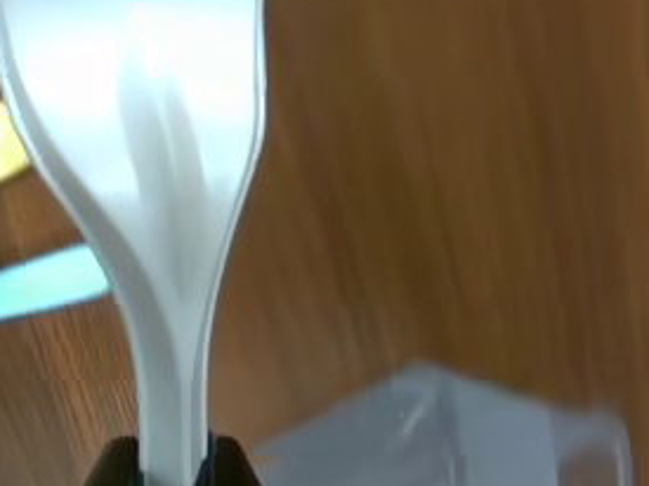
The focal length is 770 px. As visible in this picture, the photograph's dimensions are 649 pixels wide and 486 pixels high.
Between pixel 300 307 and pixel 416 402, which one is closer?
pixel 300 307

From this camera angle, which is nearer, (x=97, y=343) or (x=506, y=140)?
(x=97, y=343)

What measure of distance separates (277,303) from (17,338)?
12.0cm

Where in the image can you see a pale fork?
(140, 57)

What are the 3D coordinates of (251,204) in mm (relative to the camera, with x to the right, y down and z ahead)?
(-33, -17, 337)

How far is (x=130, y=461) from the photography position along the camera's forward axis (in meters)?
0.08

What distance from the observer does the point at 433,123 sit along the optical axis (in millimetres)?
392

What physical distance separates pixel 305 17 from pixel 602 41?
19.9 centimetres

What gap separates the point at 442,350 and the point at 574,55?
0.577 feet

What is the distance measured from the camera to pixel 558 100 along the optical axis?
1.451 feet

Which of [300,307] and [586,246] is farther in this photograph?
[586,246]

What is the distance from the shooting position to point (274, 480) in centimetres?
37.3

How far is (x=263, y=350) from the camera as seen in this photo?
1.164ft

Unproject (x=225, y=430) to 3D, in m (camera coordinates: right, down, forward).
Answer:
(-0.046, 0.085, 0.350)

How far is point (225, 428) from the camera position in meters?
0.35

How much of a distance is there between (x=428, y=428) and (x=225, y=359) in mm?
136

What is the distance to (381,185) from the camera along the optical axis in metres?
0.38

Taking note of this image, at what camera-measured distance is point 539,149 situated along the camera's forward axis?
43.9cm
